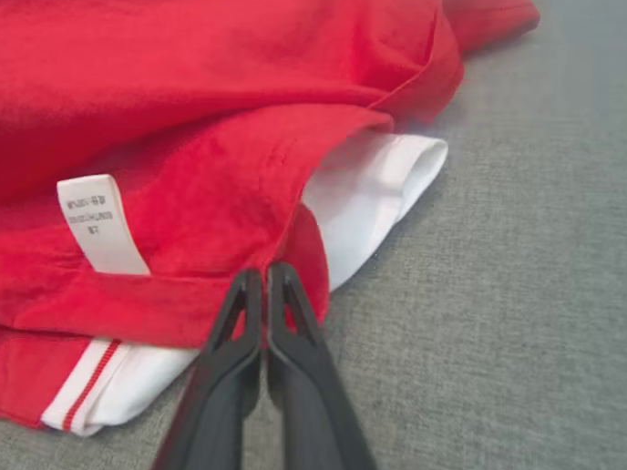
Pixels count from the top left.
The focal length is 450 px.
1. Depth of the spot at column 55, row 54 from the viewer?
Roughly 134 mm from the viewpoint.
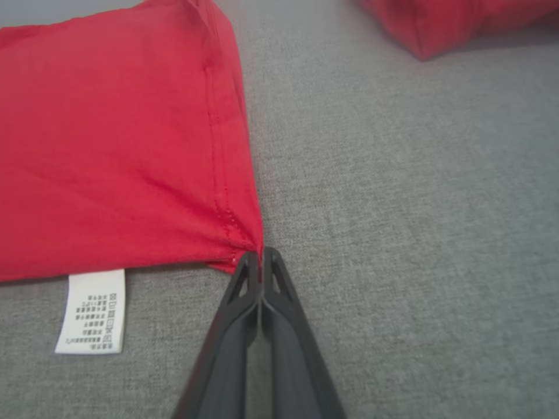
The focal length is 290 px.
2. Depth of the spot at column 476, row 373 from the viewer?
Roughly 85 mm from the viewpoint.
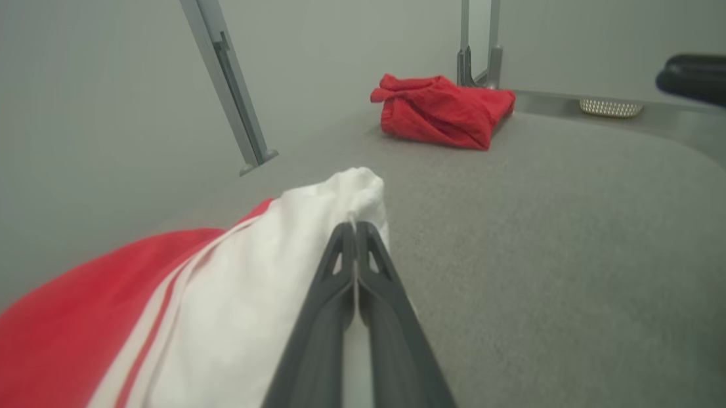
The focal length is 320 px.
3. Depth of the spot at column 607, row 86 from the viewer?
Roughly 1003 mm from the viewpoint.
